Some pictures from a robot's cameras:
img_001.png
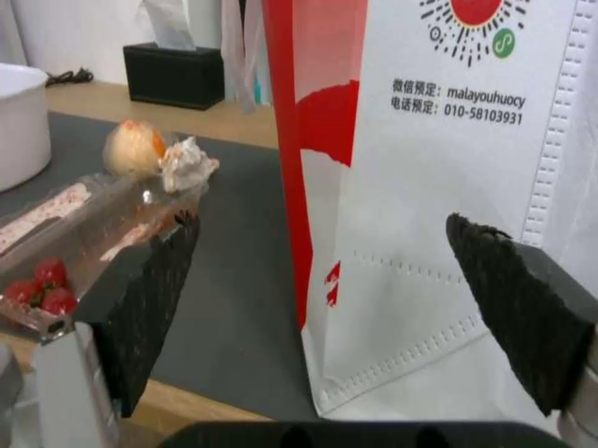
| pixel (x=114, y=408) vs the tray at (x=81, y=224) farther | The tray at (x=81, y=224). |
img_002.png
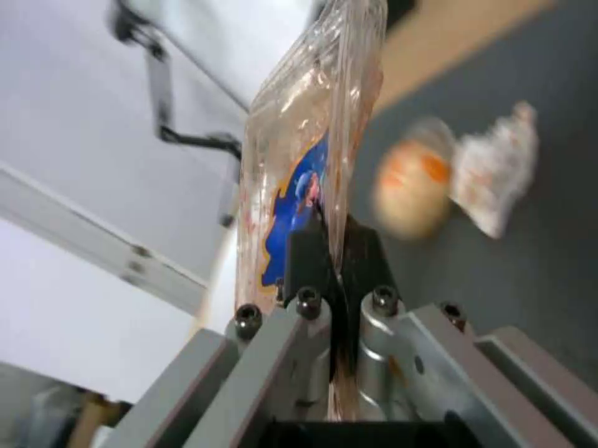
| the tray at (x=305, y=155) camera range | 6 in. |
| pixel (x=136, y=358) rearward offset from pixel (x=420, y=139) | 31 in. |
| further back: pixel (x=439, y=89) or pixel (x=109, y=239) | Pixel (x=109, y=239). |
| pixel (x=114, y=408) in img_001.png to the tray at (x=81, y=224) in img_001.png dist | 12 in. |
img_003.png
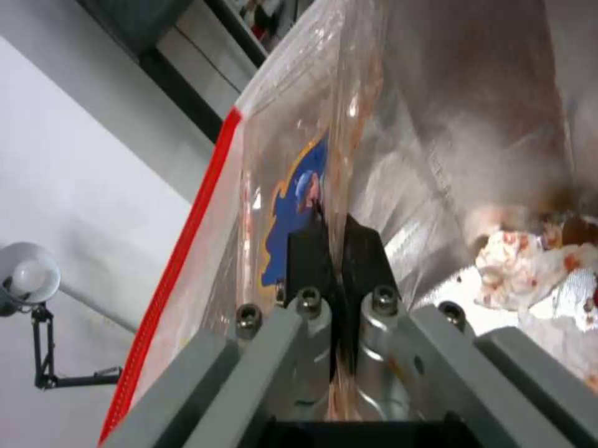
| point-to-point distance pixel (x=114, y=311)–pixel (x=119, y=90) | 23 in. |
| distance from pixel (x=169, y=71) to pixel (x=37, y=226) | 19 in. |
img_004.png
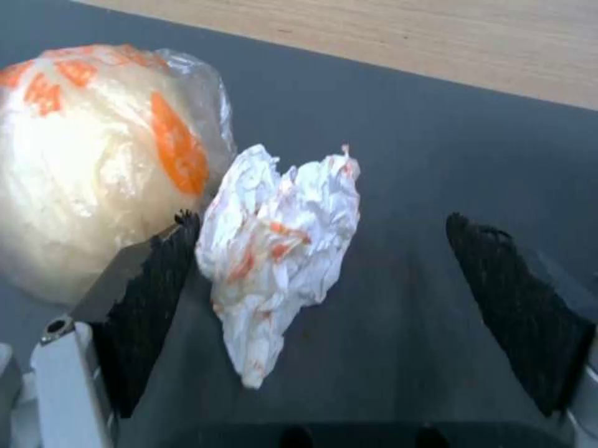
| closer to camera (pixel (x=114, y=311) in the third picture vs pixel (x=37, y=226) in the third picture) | Pixel (x=37, y=226) in the third picture. |
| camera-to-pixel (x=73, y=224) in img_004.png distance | 4 in. |
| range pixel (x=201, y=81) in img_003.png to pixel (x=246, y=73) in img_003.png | 11 in. |
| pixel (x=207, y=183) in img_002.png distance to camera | 49 in. |
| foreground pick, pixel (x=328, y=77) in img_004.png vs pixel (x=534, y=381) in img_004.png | Pixel (x=534, y=381) in img_004.png. |
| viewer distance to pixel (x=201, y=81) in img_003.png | 38 in. |
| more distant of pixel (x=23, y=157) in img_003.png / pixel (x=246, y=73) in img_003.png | Pixel (x=246, y=73) in img_003.png. |
